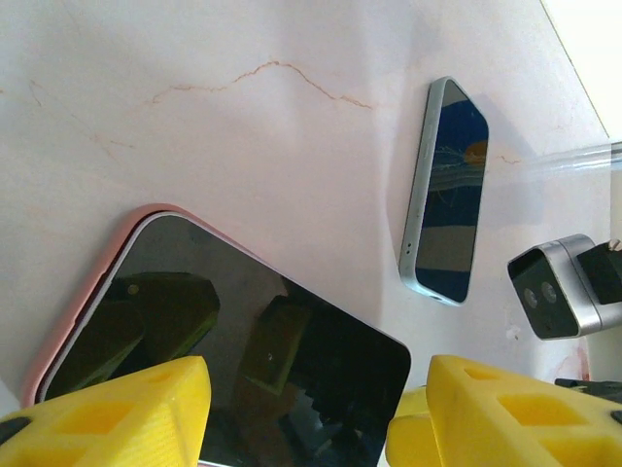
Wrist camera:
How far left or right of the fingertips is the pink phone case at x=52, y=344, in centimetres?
My estimate is 7.7 cm left.
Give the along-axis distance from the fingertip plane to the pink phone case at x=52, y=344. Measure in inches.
Approximately 0.6 in.
